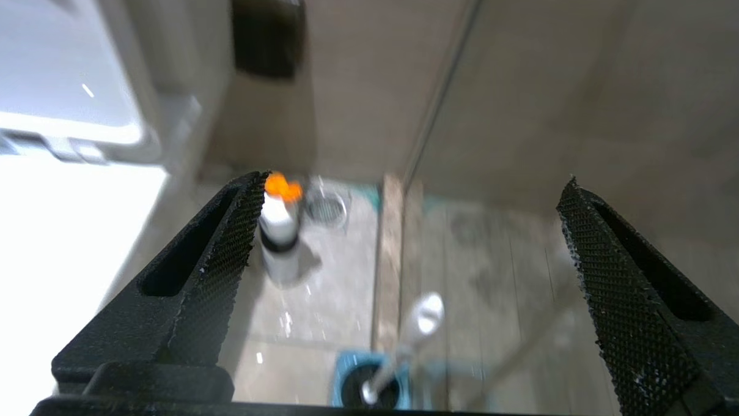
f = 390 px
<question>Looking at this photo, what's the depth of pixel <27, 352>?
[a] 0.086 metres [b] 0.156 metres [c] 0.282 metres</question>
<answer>[c]</answer>
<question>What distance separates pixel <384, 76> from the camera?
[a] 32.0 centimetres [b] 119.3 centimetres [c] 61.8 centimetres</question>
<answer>[c]</answer>
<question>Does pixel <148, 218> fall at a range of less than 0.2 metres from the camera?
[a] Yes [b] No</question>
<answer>[b]</answer>
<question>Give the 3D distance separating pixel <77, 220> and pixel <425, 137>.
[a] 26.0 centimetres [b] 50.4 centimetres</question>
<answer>[b]</answer>
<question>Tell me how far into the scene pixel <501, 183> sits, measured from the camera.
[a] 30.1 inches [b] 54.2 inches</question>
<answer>[a]</answer>
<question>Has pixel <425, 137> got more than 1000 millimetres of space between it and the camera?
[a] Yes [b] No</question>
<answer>[b]</answer>
